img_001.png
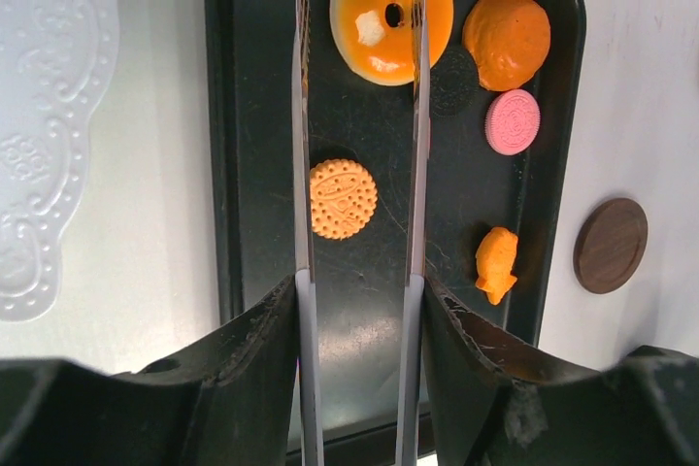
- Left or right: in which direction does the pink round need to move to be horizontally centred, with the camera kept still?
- Left
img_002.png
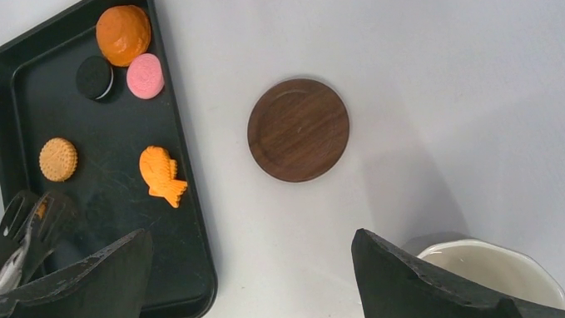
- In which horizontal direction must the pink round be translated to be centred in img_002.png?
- Right
